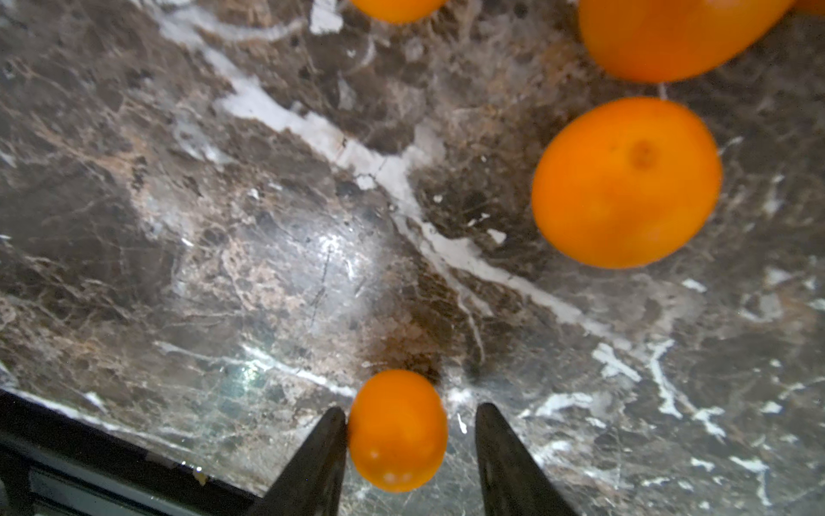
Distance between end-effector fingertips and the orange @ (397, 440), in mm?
13 mm.
